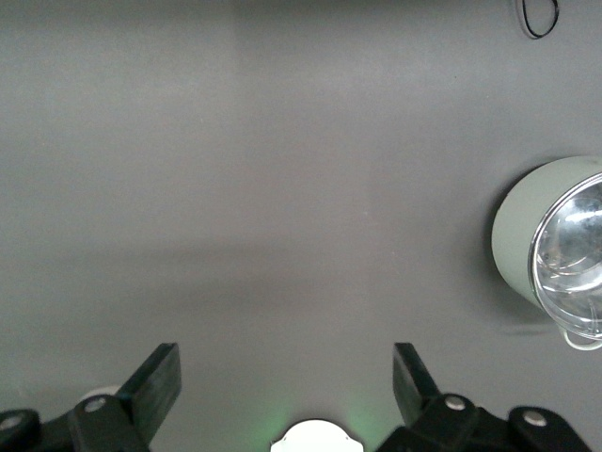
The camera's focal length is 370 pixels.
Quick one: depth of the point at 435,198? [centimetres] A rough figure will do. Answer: 60
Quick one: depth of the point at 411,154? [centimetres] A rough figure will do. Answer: 59
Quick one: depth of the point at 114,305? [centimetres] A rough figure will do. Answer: 67
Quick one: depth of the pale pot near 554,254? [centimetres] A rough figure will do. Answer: 59
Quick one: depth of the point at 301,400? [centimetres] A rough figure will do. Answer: 71
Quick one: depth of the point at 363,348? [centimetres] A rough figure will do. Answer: 68
